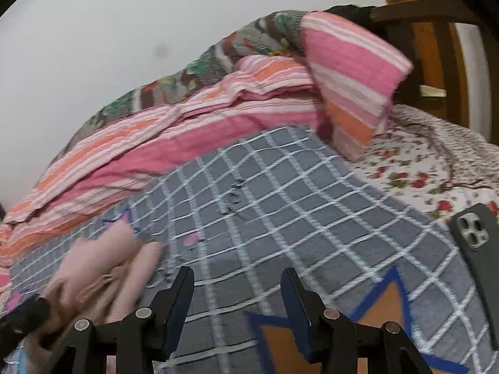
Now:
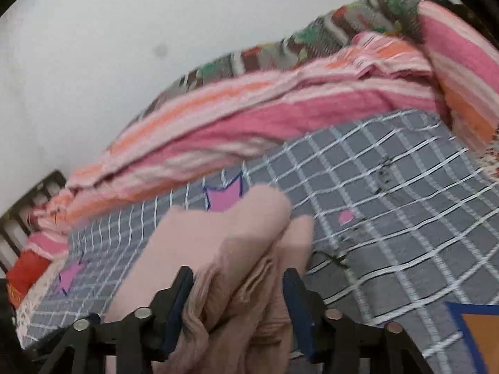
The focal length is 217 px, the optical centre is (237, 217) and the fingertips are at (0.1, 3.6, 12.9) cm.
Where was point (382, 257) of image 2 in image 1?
[198, 273]
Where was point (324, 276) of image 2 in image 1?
[156, 289]
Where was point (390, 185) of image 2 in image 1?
[239, 205]
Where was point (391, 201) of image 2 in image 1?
[234, 220]
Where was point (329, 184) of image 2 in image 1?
[188, 210]
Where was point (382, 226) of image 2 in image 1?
[213, 245]
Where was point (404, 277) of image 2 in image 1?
[211, 290]
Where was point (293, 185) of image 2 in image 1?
[163, 213]
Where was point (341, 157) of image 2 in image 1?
[203, 184]
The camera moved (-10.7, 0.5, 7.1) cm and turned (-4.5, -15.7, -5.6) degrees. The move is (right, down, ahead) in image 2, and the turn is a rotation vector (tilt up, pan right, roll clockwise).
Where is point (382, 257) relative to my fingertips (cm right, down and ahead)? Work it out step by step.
In image 1: (198, 273)
Lens distortion: too large to triangulate
Depth by eye ≈ 15.3 cm
Right of the camera ≈ 12.4 cm
Down from the camera ≈ 3.4 cm
Offset = (right, down, depth) − fingertips = (12.4, 3.4, 15.3) − (0.1, 3.6, 12.9) = (12.3, -0.2, 2.4) cm
Between the fingers? no
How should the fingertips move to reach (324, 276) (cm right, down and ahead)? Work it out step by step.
In image 1: (156, 289)
Lens distortion: too large to triangulate
Depth by eye ≈ 17.0 cm
Right of the camera ≈ 7.4 cm
Down from the camera ≈ 5.0 cm
Offset = (right, down, depth) − fingertips = (7.4, 5.0, 17.0) − (0.1, 3.6, 12.9) = (7.3, 1.4, 4.1) cm
Between the fingers? no
